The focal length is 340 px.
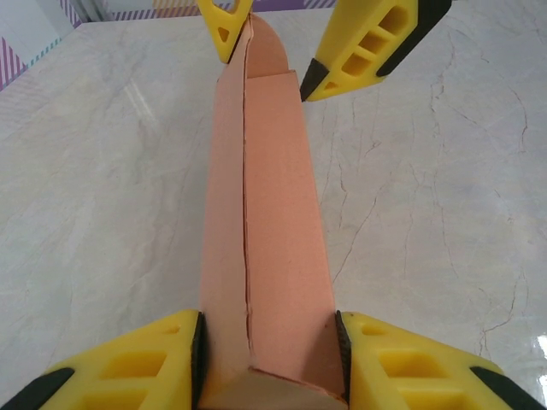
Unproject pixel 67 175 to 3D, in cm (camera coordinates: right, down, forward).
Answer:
(-18.6, -2.8, 30.9)

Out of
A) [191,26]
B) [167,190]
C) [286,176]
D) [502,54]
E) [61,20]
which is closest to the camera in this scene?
[286,176]

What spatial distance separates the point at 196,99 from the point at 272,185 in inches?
10.53

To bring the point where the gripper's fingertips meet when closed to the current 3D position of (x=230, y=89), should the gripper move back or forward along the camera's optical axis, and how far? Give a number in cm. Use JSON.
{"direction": "forward", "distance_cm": 5.4}

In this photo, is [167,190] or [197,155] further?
[197,155]

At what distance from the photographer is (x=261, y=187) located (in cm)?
11.9

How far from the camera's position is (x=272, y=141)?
0.134 metres

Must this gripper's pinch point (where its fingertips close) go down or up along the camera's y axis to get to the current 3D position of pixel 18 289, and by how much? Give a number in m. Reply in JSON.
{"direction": "down", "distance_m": 0.025}

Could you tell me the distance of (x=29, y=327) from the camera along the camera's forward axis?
0.712 feet

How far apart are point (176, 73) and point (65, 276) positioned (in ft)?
0.859

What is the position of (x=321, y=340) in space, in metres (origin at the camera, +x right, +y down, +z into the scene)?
(0.014, 0.035, 0.086)

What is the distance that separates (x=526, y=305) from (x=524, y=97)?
189 mm

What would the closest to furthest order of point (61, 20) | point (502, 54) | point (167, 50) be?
point (502, 54), point (167, 50), point (61, 20)

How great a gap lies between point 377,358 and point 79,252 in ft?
0.805

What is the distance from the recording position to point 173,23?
1.609ft

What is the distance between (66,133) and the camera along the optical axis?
35.3 cm

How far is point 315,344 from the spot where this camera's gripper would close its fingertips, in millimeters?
13

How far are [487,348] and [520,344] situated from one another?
0.016 meters

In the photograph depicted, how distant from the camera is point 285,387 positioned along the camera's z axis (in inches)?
2.99

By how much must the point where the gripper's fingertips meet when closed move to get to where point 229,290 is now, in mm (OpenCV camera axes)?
(-12, -12, 1)

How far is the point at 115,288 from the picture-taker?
0.739 feet

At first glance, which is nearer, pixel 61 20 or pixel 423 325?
pixel 423 325

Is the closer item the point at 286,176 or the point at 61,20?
the point at 286,176

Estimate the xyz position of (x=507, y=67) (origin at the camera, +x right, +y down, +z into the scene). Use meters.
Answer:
(0.218, -0.126, 0.304)

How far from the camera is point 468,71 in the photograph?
1.014 ft

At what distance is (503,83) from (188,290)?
314mm

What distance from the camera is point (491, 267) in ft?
0.634
